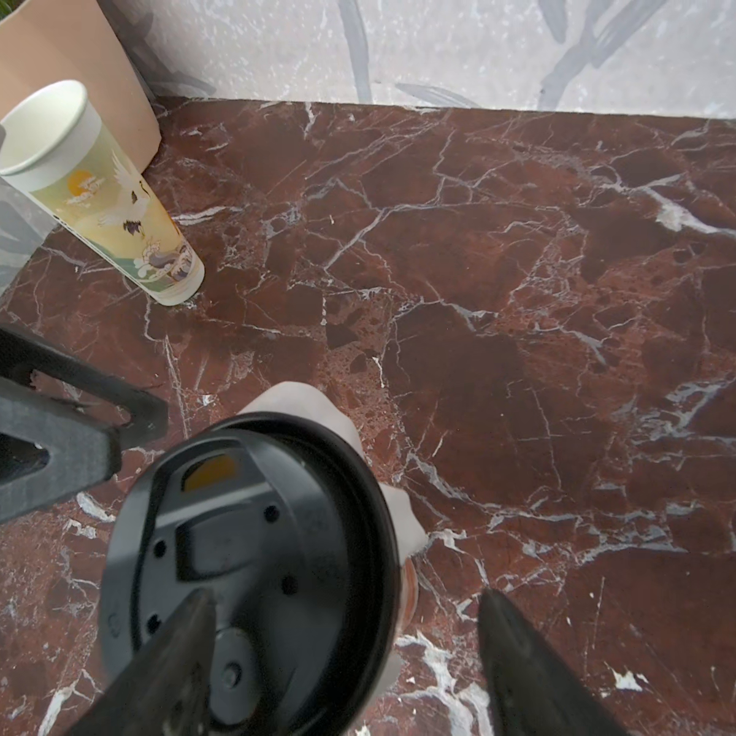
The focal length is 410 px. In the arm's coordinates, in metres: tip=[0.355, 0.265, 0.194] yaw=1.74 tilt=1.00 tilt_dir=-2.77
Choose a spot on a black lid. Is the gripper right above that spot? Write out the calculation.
Black lid: pixel (256, 517)
Spot straight below the gripper: (345, 607)
Gap right in the picture ≈ -0.022 m
Gap up in the picture ≈ 0.018 m
Picture right, in the arm's axes = (cos(yaw), sin(yaw)) = (cos(1.74), sin(1.74)) = (-0.168, 0.986)
Picture up, in the arm's axes = (-sin(yaw), cos(yaw)) = (-0.986, -0.168)
Move = gap right × picture right + gap up × picture up = -0.022 × (-0.168, 0.986) + 0.018 × (-0.986, -0.168) = (-0.014, -0.025) m
New position = tip + move = (0.355, 0.265) + (-0.014, -0.025) = (0.341, 0.240) m
Length of the move = √((-0.014)² + (-0.025)²) = 0.029 m
Lined up (within 0.02 m)? 0.029 ≥ 0.02, so no
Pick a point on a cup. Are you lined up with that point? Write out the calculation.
Cup: pixel (59, 157)
Spot straight below the gripper: (345, 607)
Gap right in the picture ≈ -0.211 m
Gap up in the picture ≈ 0.253 m
Picture right, in the arm's axes = (cos(yaw), sin(yaw)) = (cos(1.74), sin(1.74)) = (-0.168, 0.986)
Picture up, in the arm's axes = (-sin(yaw), cos(yaw)) = (-0.986, -0.168)
Move = gap right × picture right + gap up × picture up = -0.211 × (-0.168, 0.986) + 0.253 × (-0.986, -0.168) = (-0.214, -0.251) m
New position = tip + move = (0.355, 0.265) + (-0.214, -0.251) = (0.141, 0.014) m
Length of the move = √((-0.214)² + (-0.251)²) = 0.330 m
Lined up (within 0.02 m)? 0.330 ≥ 0.02, so no
